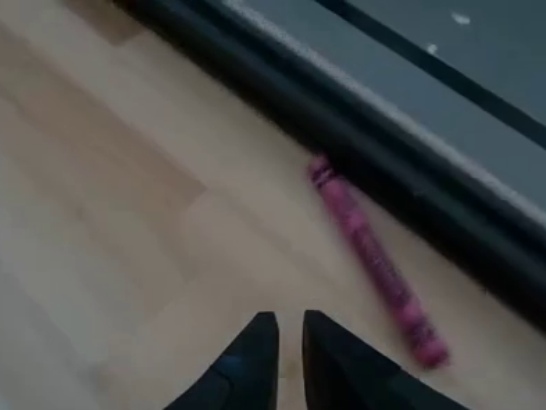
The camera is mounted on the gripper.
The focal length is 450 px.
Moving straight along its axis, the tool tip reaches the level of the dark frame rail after 38 millimetres.
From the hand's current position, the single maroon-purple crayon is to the right.
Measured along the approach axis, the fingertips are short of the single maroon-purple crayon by 49 millimetres.
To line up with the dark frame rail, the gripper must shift right.
